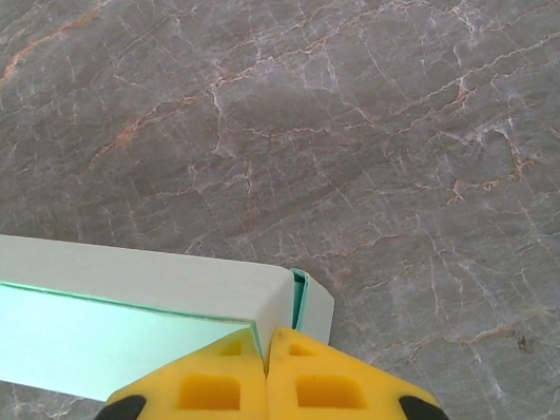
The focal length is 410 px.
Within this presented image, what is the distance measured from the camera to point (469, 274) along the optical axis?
19.8 centimetres

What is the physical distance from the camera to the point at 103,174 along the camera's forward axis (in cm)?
24.9

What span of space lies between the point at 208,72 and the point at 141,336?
0.190 meters

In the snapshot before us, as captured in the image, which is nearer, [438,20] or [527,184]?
[527,184]

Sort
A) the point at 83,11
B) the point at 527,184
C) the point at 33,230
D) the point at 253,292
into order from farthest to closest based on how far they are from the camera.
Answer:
the point at 83,11, the point at 33,230, the point at 527,184, the point at 253,292

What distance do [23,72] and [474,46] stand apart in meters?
0.291

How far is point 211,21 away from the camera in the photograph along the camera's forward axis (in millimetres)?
258

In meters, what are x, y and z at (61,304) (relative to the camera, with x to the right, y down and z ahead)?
(-0.055, 0.024, 0.104)

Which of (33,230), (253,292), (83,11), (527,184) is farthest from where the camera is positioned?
(83,11)

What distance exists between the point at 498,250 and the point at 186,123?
0.596 feet

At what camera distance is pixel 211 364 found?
0.245ft

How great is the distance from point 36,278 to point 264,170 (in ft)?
0.454

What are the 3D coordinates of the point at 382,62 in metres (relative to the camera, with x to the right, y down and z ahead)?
(0.057, -0.083, 0.229)

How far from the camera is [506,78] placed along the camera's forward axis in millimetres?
214

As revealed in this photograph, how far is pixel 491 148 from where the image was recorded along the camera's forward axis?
0.684 ft

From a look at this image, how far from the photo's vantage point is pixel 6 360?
0.118 meters

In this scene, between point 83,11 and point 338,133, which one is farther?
point 83,11

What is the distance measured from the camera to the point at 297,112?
23.3 cm

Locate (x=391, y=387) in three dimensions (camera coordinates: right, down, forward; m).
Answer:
(0.018, 0.029, 0.068)

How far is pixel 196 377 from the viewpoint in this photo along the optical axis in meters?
0.072

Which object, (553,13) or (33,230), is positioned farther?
(33,230)

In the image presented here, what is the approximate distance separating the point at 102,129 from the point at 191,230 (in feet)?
0.303

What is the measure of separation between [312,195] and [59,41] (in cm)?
21.2
